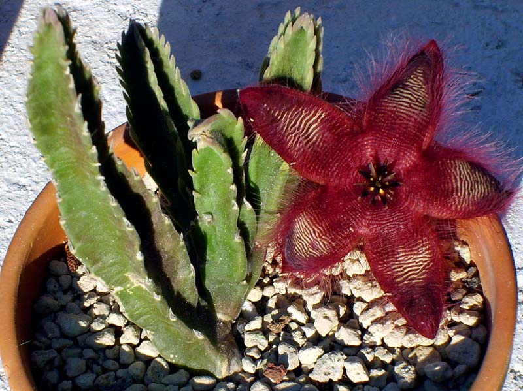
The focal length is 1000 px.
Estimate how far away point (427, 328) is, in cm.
34.4
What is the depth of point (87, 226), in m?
0.334
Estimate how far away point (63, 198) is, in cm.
32.5
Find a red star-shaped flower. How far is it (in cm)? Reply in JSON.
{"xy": [375, 181], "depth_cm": 35.2}
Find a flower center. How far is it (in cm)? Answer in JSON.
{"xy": [378, 183], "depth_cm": 35.1}
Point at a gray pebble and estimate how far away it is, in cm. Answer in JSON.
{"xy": [423, 358], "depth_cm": 39.5}
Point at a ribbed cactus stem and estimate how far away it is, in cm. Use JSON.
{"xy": [102, 209], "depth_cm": 32.9}
